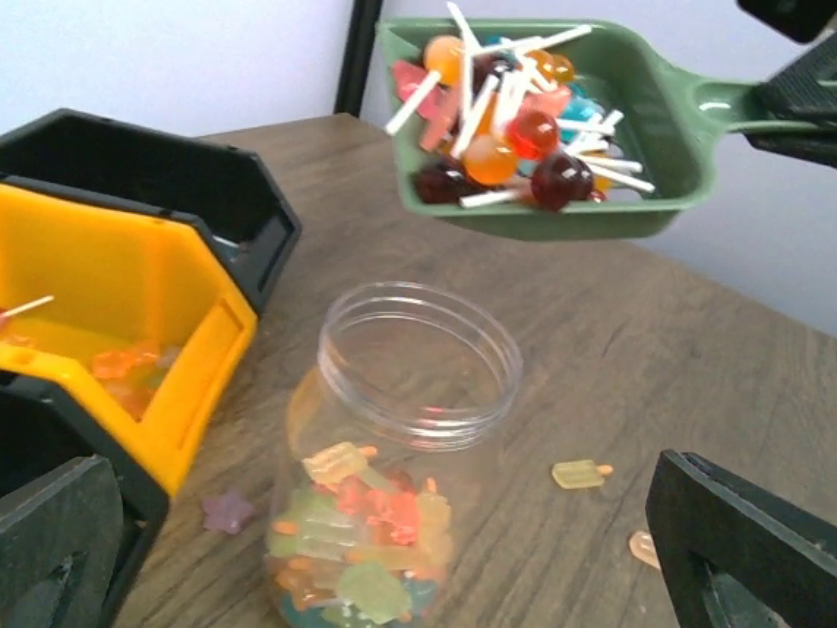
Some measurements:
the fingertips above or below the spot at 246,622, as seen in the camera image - above
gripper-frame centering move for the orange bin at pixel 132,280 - 133 millimetres to the left, 56 millimetres down
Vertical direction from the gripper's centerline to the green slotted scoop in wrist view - up
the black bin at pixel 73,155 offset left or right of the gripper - 216 millimetres to the left
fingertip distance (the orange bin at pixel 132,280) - 251 millimetres
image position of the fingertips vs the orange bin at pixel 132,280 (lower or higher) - lower
